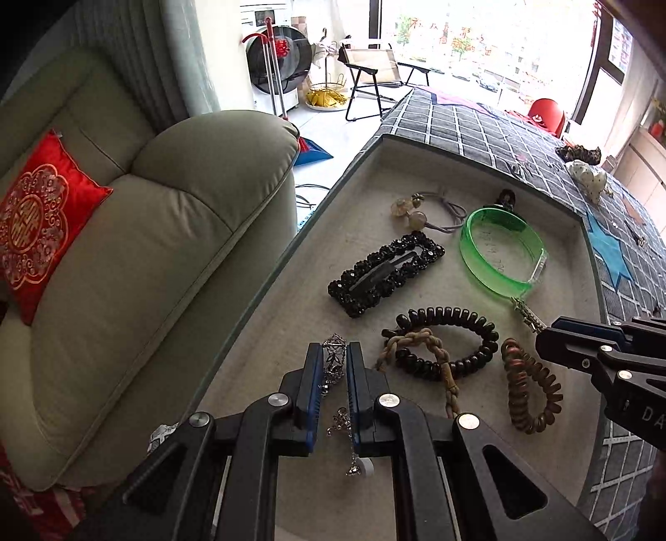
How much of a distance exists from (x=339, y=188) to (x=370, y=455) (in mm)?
151

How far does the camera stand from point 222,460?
0.062 meters

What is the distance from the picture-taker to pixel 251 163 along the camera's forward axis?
1.198 ft

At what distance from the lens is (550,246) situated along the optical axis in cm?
16.8

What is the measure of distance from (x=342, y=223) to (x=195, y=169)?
334 millimetres

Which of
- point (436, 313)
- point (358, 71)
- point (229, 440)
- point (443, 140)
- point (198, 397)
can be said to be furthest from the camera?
point (358, 71)

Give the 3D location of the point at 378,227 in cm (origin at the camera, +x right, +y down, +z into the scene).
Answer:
(3.0, -4.0, 17.7)

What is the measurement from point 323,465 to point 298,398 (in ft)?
0.172

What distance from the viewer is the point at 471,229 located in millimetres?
175

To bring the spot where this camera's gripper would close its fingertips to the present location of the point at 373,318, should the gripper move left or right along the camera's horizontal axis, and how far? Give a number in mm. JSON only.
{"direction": "right", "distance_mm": 21}

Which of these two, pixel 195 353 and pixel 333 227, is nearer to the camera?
pixel 333 227

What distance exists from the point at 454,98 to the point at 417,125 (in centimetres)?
25.5

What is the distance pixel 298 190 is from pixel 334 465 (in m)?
1.100

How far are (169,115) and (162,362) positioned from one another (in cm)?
73.1

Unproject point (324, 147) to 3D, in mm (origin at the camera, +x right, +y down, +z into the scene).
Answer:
(-59, -752, 1263)

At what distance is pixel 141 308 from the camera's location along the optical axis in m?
0.286

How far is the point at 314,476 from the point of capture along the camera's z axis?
0.322ft

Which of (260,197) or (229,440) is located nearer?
(229,440)

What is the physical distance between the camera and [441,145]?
25.5 cm

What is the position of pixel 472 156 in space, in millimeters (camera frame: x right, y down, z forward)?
(163, -153, 247)

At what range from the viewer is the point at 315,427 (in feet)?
0.246

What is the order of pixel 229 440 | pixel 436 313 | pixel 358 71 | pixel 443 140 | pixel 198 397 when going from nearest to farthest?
pixel 229 440
pixel 198 397
pixel 436 313
pixel 443 140
pixel 358 71

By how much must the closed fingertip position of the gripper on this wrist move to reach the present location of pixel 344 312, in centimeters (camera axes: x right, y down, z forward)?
(0.5, -1.9, 1.3)

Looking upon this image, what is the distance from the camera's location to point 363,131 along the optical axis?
1.367 m

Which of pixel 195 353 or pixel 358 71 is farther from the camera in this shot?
pixel 358 71

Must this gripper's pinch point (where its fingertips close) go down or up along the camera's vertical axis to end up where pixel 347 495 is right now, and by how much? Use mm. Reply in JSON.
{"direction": "down", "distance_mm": 66}

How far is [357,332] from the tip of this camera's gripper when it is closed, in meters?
0.016
